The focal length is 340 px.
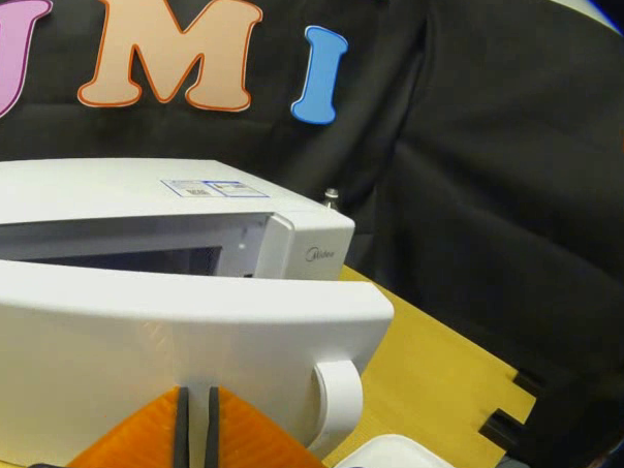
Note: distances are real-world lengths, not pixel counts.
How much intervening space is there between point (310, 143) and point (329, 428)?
75.7 centimetres

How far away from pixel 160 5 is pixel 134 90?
0.208 metres

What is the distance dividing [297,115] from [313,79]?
4.47 inches

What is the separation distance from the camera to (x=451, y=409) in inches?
14.99

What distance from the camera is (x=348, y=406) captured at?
12.7 cm

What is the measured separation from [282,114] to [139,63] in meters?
0.341

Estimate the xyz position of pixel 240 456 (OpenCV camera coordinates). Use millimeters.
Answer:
(-16, 78, 80)

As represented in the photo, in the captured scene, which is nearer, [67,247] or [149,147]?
[67,247]

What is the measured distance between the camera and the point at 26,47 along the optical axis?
0.309 m

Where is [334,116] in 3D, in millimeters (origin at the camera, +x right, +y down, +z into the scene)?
(73, -335, 798)

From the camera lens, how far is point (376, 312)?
0.140 meters

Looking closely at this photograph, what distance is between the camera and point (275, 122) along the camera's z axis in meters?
0.713

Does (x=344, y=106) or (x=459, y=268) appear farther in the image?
(x=459, y=268)

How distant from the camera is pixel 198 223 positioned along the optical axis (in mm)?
191

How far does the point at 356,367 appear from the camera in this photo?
14.8 cm

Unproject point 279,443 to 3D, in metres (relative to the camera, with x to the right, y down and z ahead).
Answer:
(-0.005, 0.079, 0.090)

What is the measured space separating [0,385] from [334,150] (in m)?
0.827

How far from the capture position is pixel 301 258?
242mm

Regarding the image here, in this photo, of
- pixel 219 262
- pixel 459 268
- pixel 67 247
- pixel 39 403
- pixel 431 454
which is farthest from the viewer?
pixel 459 268

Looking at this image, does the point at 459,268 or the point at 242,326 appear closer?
the point at 242,326

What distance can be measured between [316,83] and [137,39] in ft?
1.374

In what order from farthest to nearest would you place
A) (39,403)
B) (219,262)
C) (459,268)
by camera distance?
(459,268) > (219,262) > (39,403)

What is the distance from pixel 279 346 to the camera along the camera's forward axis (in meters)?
0.123
